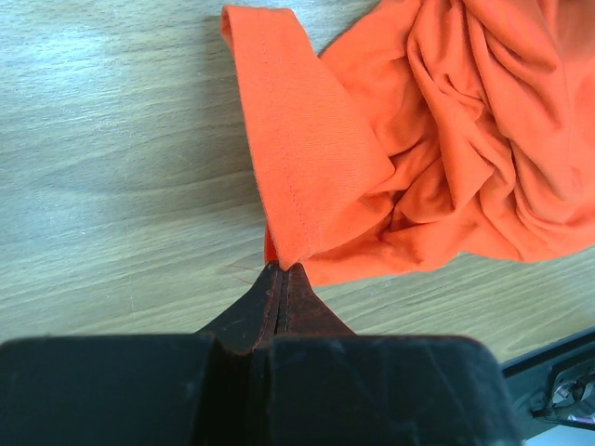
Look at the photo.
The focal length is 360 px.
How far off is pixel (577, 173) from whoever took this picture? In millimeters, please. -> 222
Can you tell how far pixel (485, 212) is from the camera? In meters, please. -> 0.218
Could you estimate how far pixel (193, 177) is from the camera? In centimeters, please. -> 17.8
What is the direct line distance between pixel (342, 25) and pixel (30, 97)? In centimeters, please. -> 13.8
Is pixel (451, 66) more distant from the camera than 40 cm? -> no
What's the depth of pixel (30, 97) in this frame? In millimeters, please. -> 143
